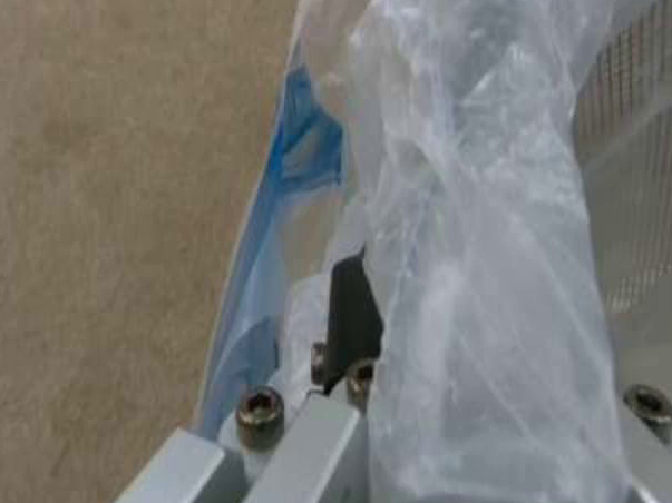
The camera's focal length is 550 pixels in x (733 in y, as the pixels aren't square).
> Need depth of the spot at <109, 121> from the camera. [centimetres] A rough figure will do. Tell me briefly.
52 cm from the camera.
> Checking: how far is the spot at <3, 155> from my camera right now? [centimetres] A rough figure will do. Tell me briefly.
It's 50 cm away.
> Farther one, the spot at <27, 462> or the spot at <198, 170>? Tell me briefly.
The spot at <198, 170> lies farther out.
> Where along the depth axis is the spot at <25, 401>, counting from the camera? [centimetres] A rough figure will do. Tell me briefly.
Estimated at 43 cm.
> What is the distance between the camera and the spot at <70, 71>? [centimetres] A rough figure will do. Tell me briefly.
54 cm from the camera.
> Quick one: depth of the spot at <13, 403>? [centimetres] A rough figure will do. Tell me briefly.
I'd estimate 43 cm.
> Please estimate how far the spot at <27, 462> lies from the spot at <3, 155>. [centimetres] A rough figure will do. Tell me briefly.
roughly 21 cm
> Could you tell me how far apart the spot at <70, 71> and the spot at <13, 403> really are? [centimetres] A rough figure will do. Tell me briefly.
Just about 24 cm.
